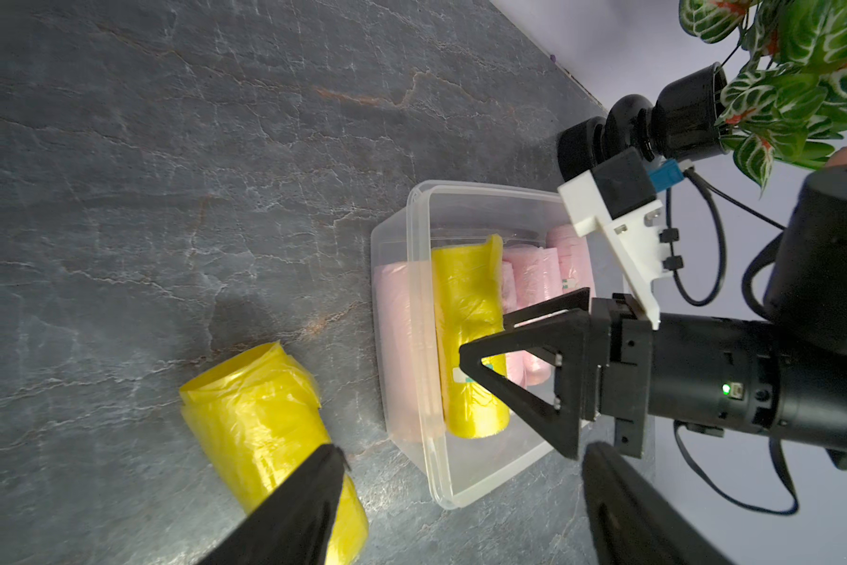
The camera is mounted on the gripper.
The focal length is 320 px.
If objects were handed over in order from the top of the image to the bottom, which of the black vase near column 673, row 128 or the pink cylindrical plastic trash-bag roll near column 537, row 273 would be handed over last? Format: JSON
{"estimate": "the pink cylindrical plastic trash-bag roll"}

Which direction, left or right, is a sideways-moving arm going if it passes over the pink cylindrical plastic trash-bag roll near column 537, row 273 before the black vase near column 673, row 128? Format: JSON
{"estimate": "right"}

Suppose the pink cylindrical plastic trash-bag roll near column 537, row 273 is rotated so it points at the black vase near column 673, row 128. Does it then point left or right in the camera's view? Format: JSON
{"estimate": "right"}

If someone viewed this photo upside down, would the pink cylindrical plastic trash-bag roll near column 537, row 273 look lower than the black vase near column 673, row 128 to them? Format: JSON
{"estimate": "no"}

